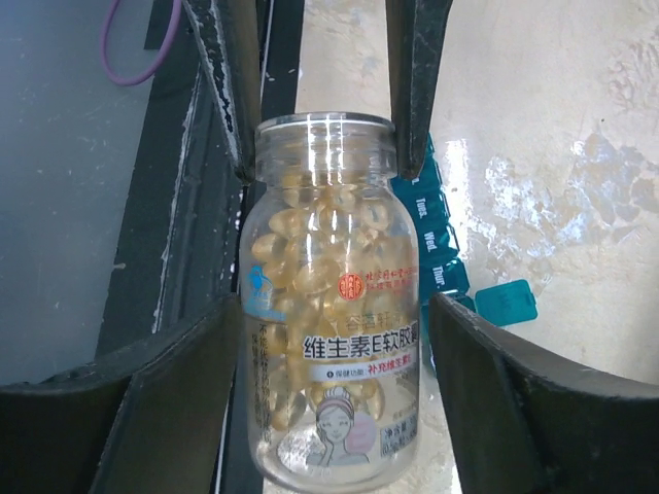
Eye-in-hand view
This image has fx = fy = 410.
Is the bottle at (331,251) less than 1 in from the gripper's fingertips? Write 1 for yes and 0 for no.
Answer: 0
